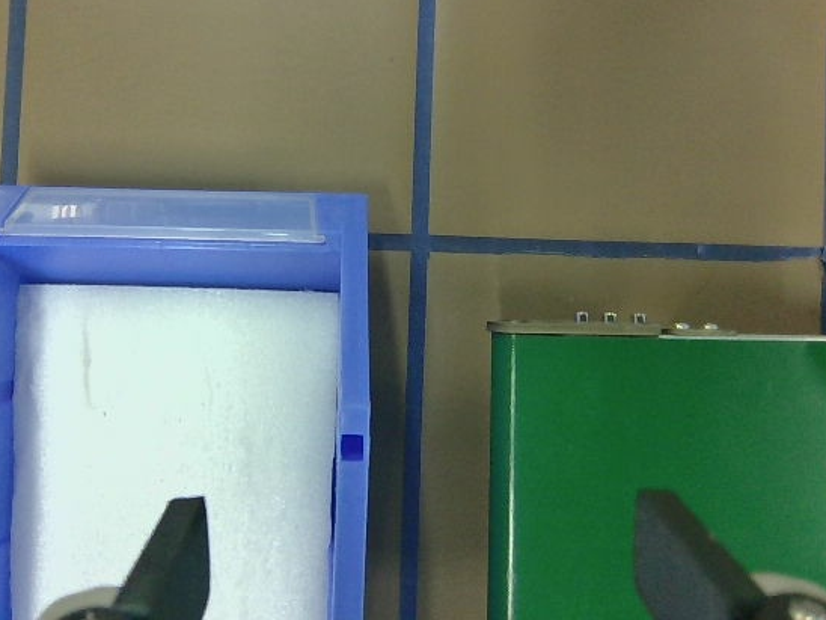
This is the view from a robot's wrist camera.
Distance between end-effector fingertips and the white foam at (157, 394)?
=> approximately 24.5 centimeters
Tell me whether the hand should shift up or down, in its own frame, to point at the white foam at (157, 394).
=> down
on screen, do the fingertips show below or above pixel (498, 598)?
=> above
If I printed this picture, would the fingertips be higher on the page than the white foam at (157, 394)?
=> no
